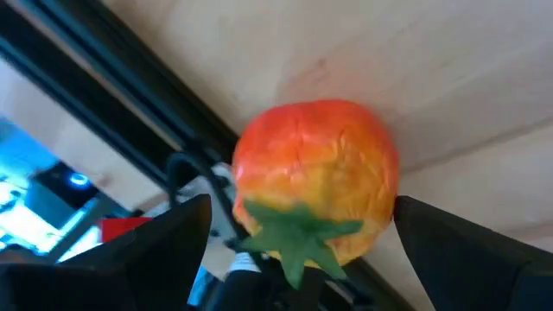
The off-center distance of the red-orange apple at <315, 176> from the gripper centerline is 0.2 cm right.
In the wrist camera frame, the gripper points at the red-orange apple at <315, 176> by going up.
